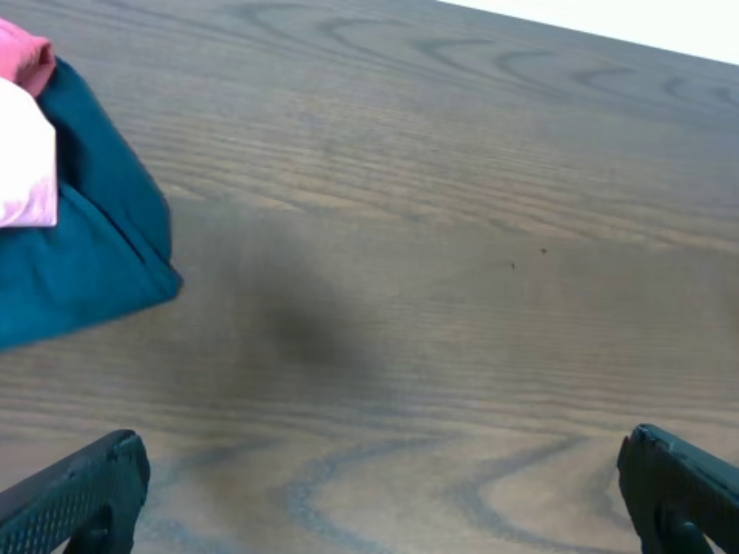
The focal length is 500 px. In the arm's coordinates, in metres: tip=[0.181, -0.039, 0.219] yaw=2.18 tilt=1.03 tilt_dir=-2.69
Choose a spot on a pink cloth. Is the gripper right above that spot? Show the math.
Pink cloth: at (14, 53)
Spot straight below the gripper: (280, 541)
Gap right in the picture ≈ -0.198 m
Gap up in the picture ≈ 0.253 m
Picture right, in the arm's axes = (cos(yaw), sin(yaw)) = (cos(2.18), sin(2.18)) = (-0.572, 0.820)
Picture up, in the arm's axes = (-sin(yaw), cos(yaw)) = (-0.820, -0.572)
Move = gap right × picture right + gap up × picture up = -0.198 × (-0.572, 0.820) + 0.253 × (-0.820, -0.572) = (-0.094, -0.307) m
New position = tip + move = (0.181, -0.039) + (-0.094, -0.307) = (0.087, -0.346) m
Length of the move = √((-0.094)² + (-0.307)²) = 0.321 m
Lined up (within 0.02 m)? 0.321 ≥ 0.02, so no
